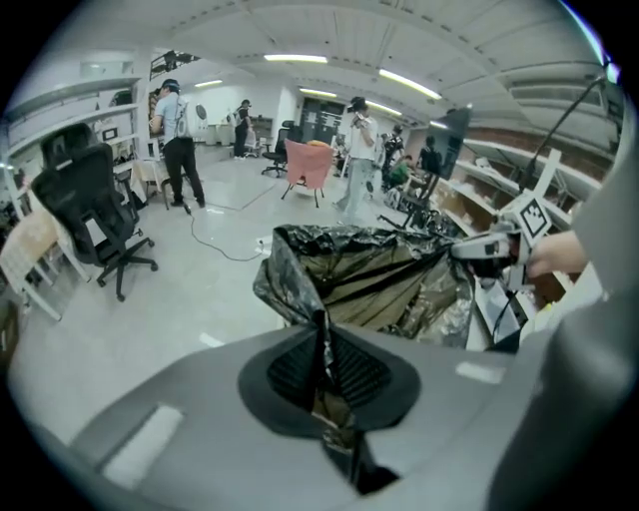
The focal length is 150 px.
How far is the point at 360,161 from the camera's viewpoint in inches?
68.60

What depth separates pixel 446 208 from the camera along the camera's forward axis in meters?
2.12

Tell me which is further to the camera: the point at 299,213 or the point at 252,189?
the point at 252,189

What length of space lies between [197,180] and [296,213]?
4.471 ft

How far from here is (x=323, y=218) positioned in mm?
2069

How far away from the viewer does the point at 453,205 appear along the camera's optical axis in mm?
2034

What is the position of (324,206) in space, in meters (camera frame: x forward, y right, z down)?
(2.382, 0.065, -0.706)

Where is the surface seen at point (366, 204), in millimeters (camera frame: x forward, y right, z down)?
(2982, 952, -946)

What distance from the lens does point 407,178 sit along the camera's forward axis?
3848 millimetres

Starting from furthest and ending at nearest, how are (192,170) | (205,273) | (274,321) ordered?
1. (192,170)
2. (205,273)
3. (274,321)

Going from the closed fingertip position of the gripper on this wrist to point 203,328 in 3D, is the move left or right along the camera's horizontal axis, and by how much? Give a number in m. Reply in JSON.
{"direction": "left", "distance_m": 0.722}

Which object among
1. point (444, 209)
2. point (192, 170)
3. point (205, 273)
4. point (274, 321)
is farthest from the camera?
point (444, 209)

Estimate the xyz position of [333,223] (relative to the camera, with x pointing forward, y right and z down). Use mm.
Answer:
(2025, 177, -363)

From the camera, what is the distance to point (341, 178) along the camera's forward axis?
4.18m

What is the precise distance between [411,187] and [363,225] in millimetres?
2955

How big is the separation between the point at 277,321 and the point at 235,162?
457.8cm

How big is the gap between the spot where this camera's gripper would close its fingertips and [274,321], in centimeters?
92.6

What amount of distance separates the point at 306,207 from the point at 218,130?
507.3cm

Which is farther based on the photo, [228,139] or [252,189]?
[228,139]

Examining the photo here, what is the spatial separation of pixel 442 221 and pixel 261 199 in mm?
2915

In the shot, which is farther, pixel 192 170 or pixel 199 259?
pixel 192 170

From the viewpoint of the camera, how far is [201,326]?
28.33 inches

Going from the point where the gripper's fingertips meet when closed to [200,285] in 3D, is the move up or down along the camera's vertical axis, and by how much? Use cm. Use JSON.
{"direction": "down", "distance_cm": 21.3}

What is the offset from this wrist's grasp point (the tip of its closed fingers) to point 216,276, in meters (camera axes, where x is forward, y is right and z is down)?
(0.900, -0.810, 0.157)

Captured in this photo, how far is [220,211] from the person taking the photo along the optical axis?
1.67 metres

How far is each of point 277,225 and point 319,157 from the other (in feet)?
3.30

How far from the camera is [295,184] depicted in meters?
2.05
